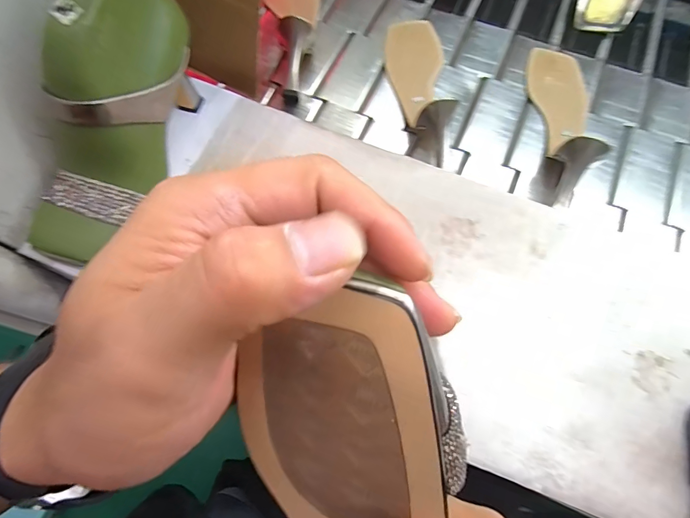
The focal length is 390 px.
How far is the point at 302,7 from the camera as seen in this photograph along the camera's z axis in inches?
21.99

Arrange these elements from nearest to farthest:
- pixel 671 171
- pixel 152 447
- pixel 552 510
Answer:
pixel 152 447
pixel 671 171
pixel 552 510

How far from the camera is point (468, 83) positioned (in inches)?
20.16

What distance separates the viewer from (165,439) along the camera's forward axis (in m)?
0.094

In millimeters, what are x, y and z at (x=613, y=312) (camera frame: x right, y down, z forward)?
(240, 48, 347)

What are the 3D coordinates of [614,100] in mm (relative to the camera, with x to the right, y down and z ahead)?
(355, -209, 512)

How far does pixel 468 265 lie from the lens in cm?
36.6

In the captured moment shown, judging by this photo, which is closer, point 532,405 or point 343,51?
point 532,405

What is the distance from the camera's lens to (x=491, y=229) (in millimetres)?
378

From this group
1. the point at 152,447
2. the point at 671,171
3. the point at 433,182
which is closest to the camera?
the point at 152,447

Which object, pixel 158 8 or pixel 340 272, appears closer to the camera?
pixel 340 272

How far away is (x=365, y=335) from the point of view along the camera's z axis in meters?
0.117

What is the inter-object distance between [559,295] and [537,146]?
21.9 centimetres

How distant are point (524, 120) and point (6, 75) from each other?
0.529 m

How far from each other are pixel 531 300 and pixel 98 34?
402mm

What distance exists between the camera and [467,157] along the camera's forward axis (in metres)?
0.475

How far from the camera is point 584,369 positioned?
0.333 m

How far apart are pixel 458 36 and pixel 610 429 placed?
0.507 meters

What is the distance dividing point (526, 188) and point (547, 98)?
0.128 metres

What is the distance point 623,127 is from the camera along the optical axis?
497 mm

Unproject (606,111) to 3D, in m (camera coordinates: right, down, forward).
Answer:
(0.341, -0.193, 0.507)

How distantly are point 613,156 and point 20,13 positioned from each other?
0.606m

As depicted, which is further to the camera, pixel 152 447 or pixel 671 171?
pixel 671 171
